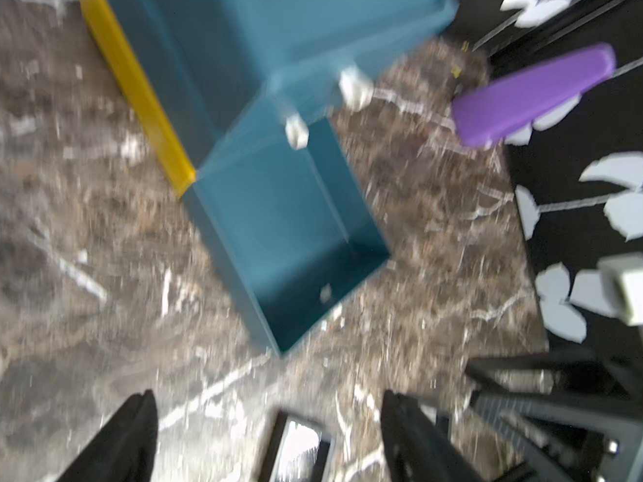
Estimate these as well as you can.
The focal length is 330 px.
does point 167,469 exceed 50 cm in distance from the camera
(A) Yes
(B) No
(B)
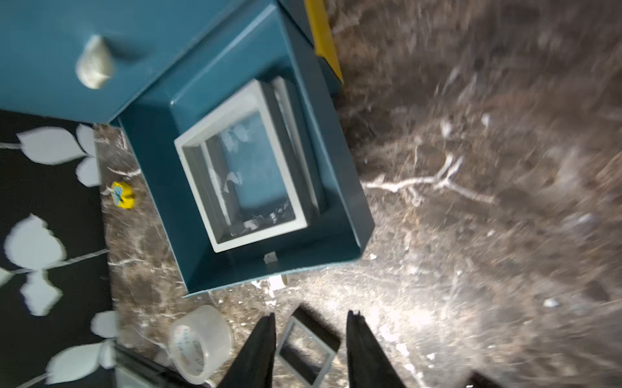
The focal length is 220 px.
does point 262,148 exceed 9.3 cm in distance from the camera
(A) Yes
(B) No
(A)
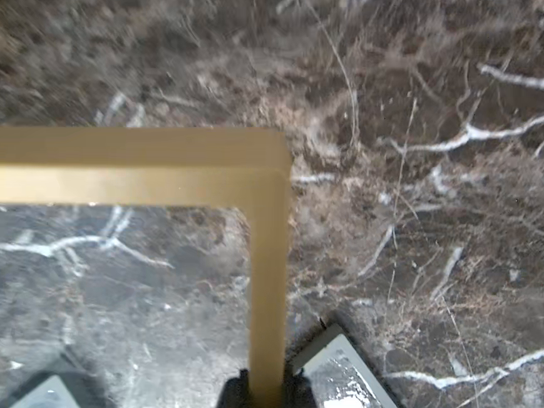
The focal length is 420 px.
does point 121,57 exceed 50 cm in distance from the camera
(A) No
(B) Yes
(A)
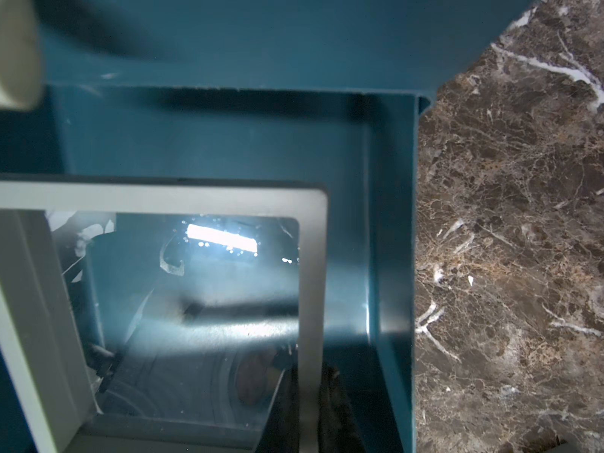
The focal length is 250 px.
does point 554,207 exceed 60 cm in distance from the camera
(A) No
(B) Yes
(A)
